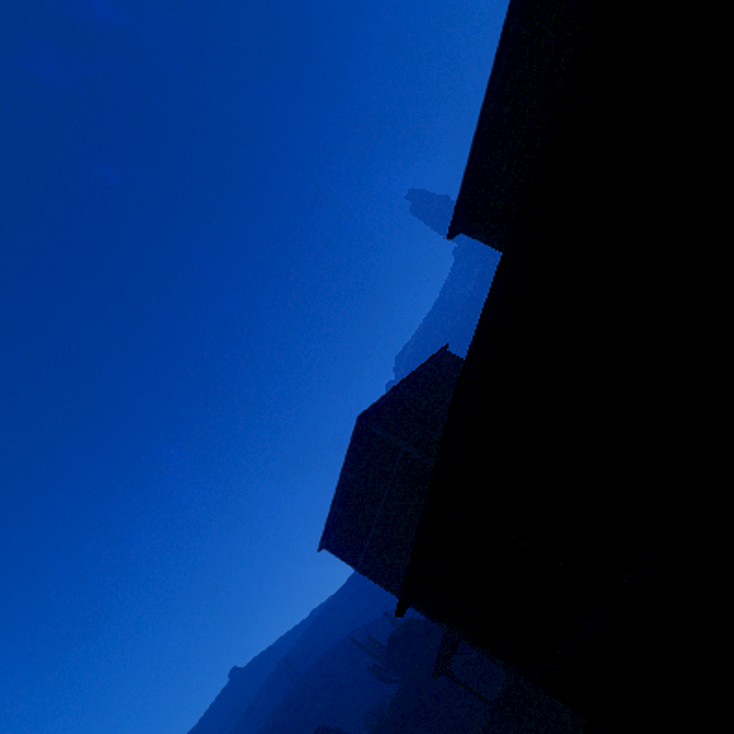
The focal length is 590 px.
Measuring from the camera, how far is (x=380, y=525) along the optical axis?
25318 mm

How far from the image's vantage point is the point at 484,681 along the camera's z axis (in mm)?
37099

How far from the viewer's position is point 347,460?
2485 cm

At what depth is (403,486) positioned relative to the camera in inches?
936

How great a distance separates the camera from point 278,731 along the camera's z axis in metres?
67.7

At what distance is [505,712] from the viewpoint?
2288cm

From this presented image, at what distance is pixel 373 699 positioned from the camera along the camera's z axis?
64.8 meters

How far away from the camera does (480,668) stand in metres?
38.1
